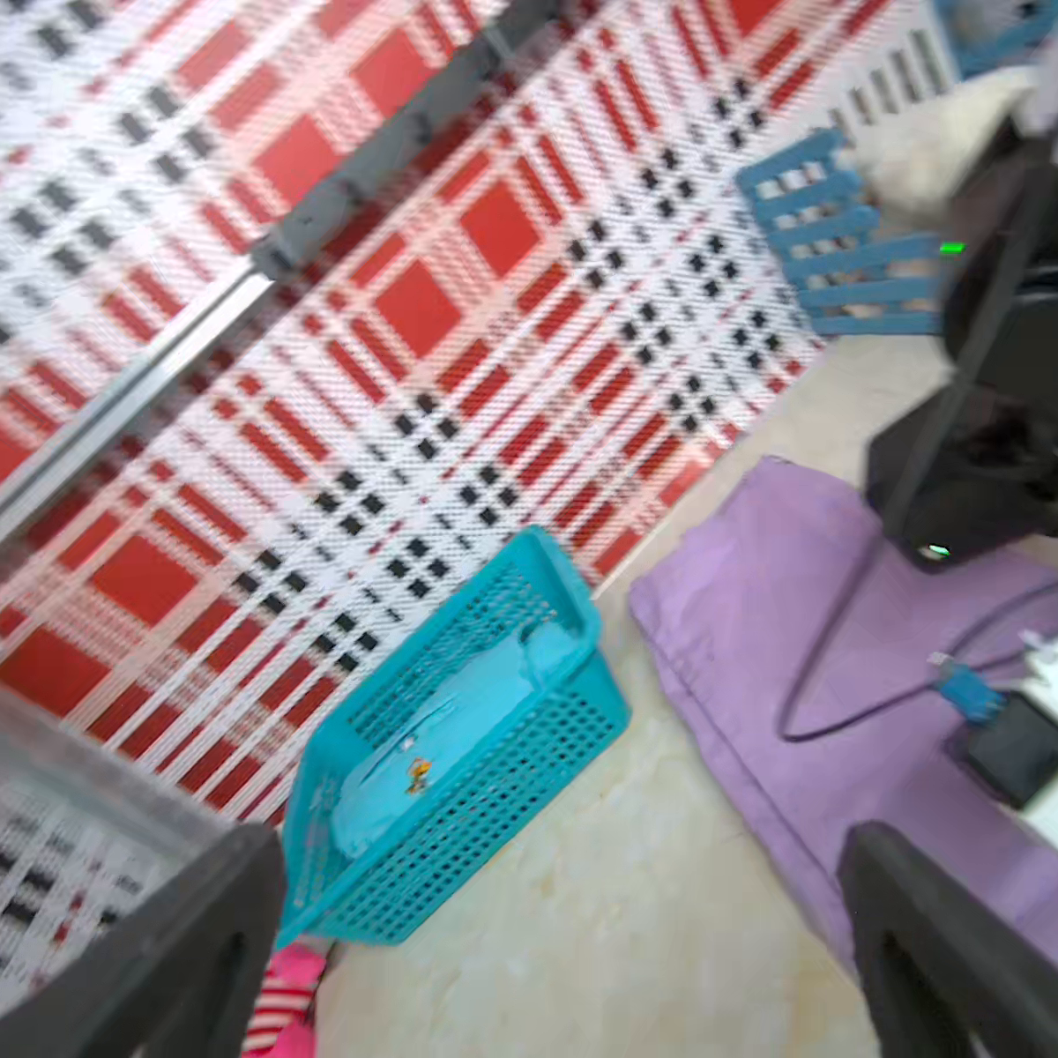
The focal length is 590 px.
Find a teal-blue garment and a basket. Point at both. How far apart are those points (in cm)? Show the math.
Teal-blue garment: at (471, 703), depth ≈ 52.0 cm
Basket: at (365, 897), depth ≈ 46.1 cm
Offset in the image plane ≈ 14.6 cm
Depth offset = 52.0 - 46.1 = 5.9 cm
Straight-line distance = √(offset in the image plane² + depth offset²) = √(14.6² + 5.9²) = 15.7 cm
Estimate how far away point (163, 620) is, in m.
0.59
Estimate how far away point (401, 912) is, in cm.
48.7
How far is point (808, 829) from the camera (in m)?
0.34
